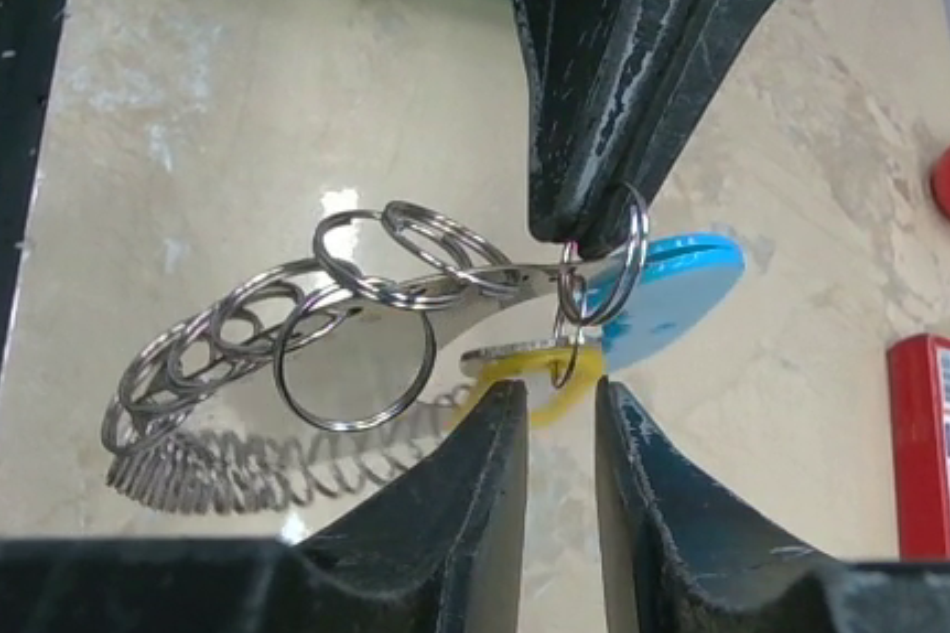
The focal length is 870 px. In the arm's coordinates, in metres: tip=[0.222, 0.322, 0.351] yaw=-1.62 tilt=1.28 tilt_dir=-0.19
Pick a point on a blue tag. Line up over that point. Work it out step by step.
Blue tag: at (693, 270)
Where the gripper would land: (278, 547)
Gap right in the picture ≈ 0.021 m
Gap up in the picture ≈ 0.022 m
Picture right, in the arm's axes = (cos(yaw), sin(yaw)) = (cos(-1.62), sin(-1.62)) = (-0.049, -0.999)
Picture up, in the arm's axes = (-sin(yaw), cos(yaw)) = (0.999, -0.049)
Move = gap right · picture right + gap up · picture up = 0.021 · (-0.049, -0.999) + 0.022 · (0.999, -0.049) = (0.021, -0.022) m
New position = tip + move = (0.222, 0.322) + (0.021, -0.022) = (0.243, 0.300) m
Length of the move = √(0.021² + (-0.022)²) = 0.030 m
Already lined up (within 0.02 m)? 0.030 ≥ 0.02, so no
